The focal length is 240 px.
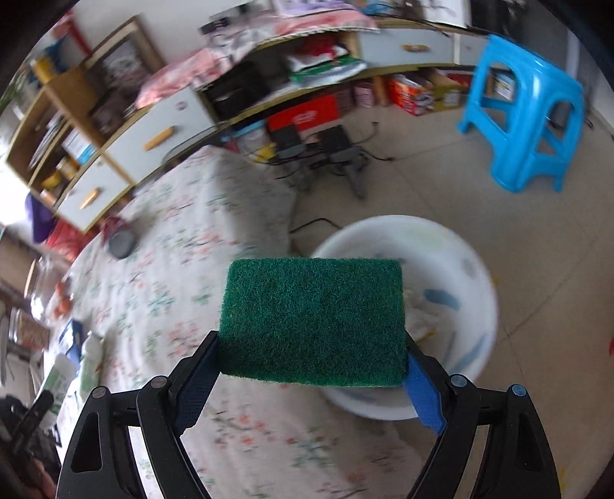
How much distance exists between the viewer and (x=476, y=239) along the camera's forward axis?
49.0 cm

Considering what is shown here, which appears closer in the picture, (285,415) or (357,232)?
(285,415)

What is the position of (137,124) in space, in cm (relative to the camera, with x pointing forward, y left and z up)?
(48.6, 53.6, 45.7)

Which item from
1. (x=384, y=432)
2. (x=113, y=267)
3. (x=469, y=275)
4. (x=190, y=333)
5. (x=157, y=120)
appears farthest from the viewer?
(x=157, y=120)

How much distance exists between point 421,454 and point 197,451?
0.436m

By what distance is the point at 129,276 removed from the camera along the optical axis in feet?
0.908

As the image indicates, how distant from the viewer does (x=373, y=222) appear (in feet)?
0.731

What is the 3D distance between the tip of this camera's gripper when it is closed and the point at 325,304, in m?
0.038

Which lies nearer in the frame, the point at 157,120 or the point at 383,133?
the point at 157,120

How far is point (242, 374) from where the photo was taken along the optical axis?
93mm

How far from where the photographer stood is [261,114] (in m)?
0.709

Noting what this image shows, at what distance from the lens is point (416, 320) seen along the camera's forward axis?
0.274 m

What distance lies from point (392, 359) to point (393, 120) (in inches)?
37.31

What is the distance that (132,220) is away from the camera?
1.102 feet

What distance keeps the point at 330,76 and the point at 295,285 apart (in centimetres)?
79.5

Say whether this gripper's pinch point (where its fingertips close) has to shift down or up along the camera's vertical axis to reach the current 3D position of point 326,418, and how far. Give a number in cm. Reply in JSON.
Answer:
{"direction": "down", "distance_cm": 7.9}

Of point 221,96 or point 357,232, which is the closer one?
point 357,232

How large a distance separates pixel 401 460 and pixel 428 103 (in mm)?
1077

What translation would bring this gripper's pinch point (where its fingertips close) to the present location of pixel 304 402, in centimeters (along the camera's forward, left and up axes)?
(3.3, 0.4, -6.6)

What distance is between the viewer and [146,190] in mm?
360

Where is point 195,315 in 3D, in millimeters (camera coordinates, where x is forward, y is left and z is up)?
(219, 114, -46)

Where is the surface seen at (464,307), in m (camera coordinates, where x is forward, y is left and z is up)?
(0.215, -0.170, -0.041)

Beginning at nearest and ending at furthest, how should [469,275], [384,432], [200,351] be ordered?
[200,351], [469,275], [384,432]

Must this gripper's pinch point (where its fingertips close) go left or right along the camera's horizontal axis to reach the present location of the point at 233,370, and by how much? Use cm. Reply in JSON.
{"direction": "left", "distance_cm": 3.4}

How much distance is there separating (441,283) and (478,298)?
0.269 feet

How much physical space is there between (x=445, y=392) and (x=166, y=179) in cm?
46.6

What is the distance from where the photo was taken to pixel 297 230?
0.628 m
